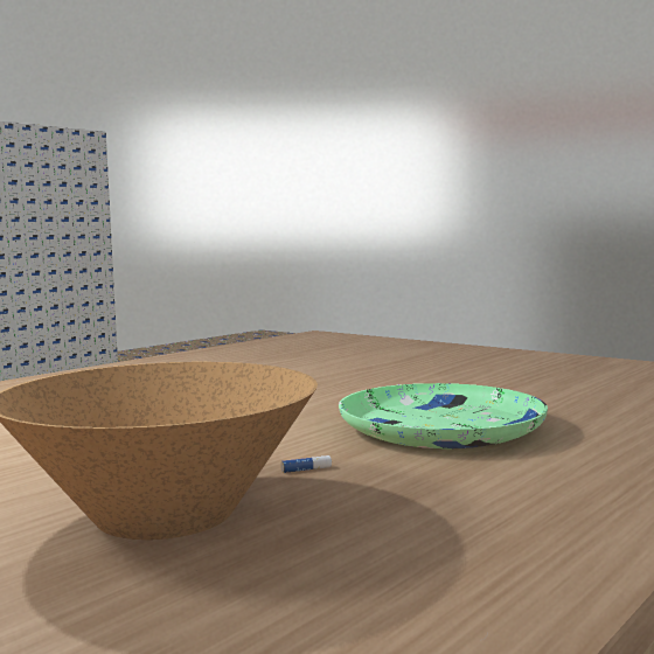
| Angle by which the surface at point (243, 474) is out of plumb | 35° |
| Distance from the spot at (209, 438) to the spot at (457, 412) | 43.4cm |
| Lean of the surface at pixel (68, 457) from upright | 34° |
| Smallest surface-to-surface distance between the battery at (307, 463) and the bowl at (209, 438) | 5.4cm |
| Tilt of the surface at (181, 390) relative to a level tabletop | 56° |
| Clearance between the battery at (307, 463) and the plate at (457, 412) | 6.5cm |
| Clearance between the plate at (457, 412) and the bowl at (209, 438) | 13.1cm |
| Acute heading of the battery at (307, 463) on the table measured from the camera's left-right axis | 19° |
